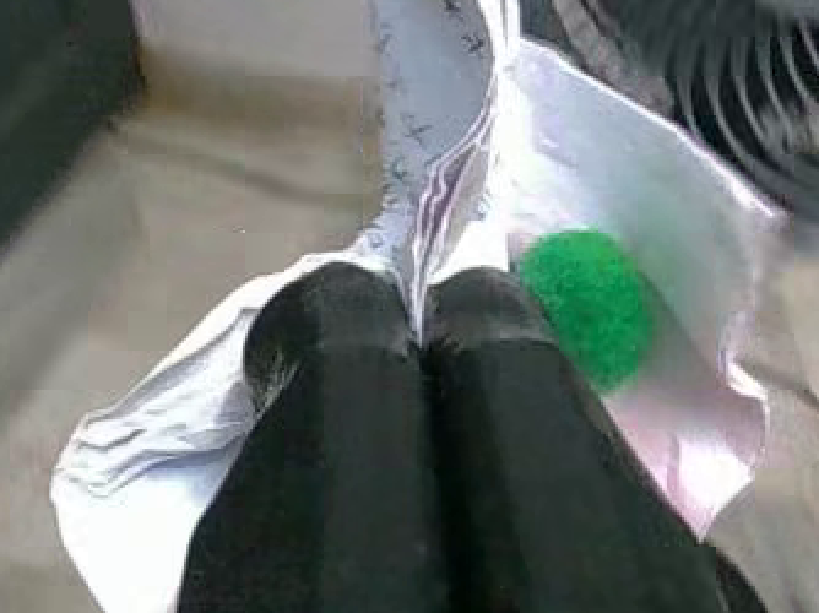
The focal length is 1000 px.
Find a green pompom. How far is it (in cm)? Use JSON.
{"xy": [587, 285], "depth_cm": 11.9}
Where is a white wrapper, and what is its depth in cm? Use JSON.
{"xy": [636, 175], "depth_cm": 12.3}
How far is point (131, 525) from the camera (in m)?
0.109
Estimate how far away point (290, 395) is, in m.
0.073
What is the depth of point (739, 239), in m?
0.115
